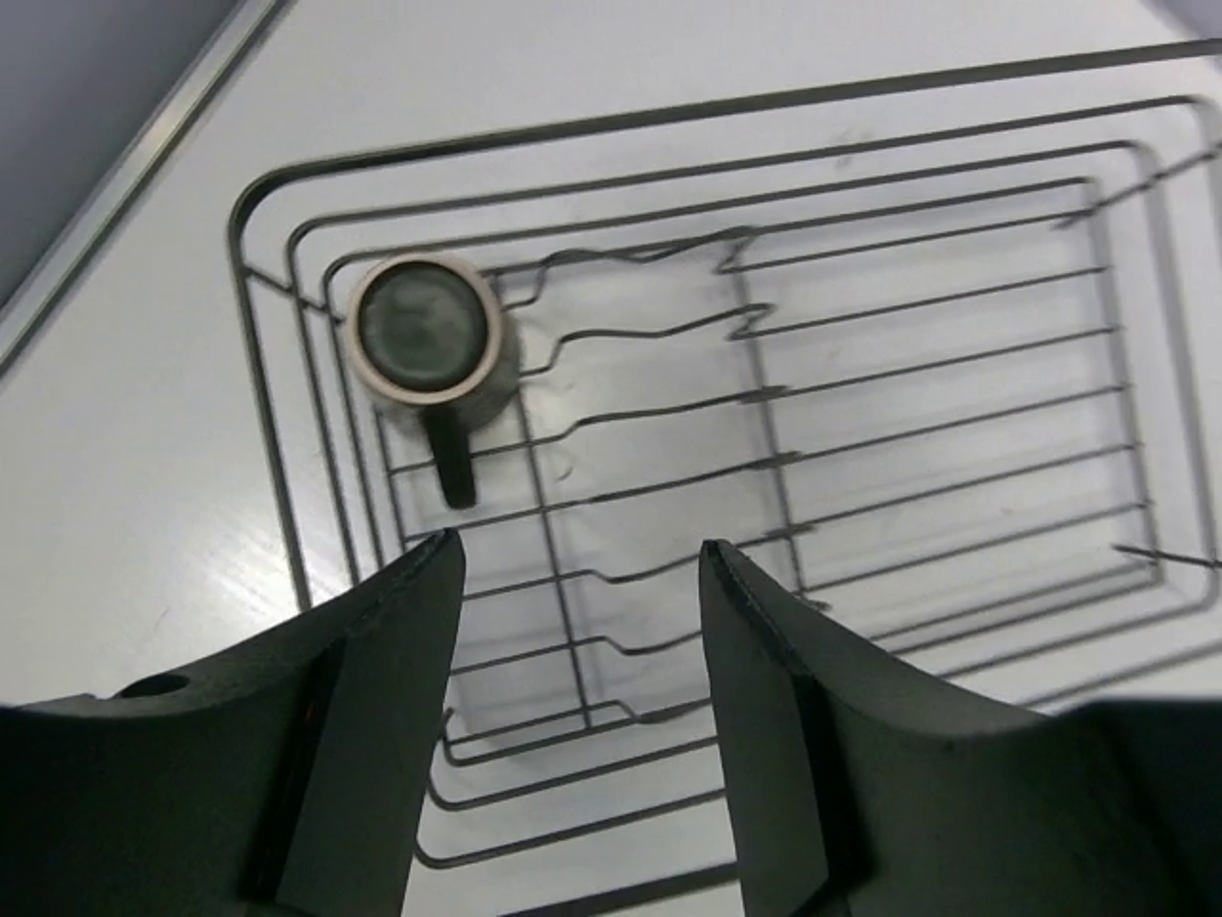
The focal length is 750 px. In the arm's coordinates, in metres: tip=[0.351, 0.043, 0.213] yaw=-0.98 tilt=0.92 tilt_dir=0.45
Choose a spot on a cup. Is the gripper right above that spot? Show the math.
Cup: pixel (434, 348)
Spot straight below the gripper: (518, 512)
Error right in the image ≈ -0.033 m
Error up in the image ≈ 0.056 m
Image right, in the arm's axes = (cos(yaw), sin(yaw)) = (cos(-0.98), sin(-0.98)) = (0.557, -0.830)
Image up, in the arm's axes = (-sin(yaw), cos(yaw)) = (0.830, 0.557)
Move = error right × image right + error up × image up = -0.033 × (0.557, -0.830) + 0.056 × (0.830, 0.557) = (0.028, 0.059) m
Target = tip + move = (0.351, 0.043) + (0.028, 0.059) = (0.379, 0.102) m
Length of the move = √(0.028² + 0.059²) = 0.065 m
Lined up (within 0.02 m)? 0.065 ≥ 0.02, so no
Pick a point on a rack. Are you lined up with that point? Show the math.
Rack: pixel (875, 333)
Spot straight below the gripper: (518, 512)
Error right in the image ≈ 0.176 m
Error up in the image ≈ 0.090 m
Image right, in the arm's axes = (cos(yaw), sin(yaw)) = (cos(-0.98), sin(-0.98)) = (0.557, -0.830)
Image up, in the arm's axes = (-sin(yaw), cos(yaw)) = (0.830, 0.557)
Move = error right × image right + error up × image up = 0.176 × (0.557, -0.830) + 0.090 × (0.830, 0.557) = (0.173, -0.096) m
Target = tip + move = (0.351, 0.043) + (0.173, -0.096) = (0.524, -0.053) m
Length of the move = √(0.173² + (-0.096)²) = 0.198 m
Lined up (within 0.02 m)? 0.198 ≥ 0.02, so no
